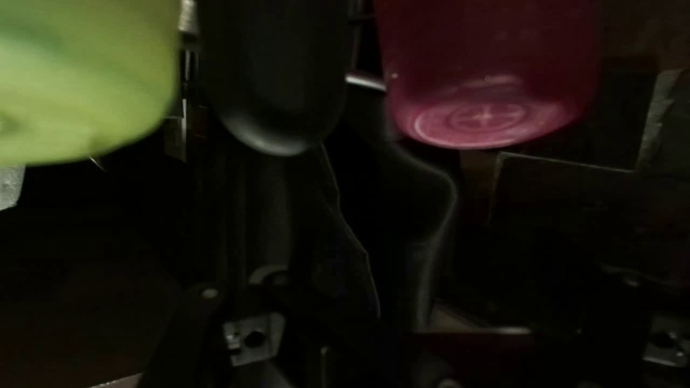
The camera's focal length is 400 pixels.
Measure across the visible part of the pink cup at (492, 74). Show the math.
Physical size: about 5.7 cm
Edges: (384, 74), (598, 74)
Size in pixels = 598 - 384 = 214 px
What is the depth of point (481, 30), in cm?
9.4
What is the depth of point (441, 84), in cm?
10.2
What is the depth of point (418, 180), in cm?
22.1
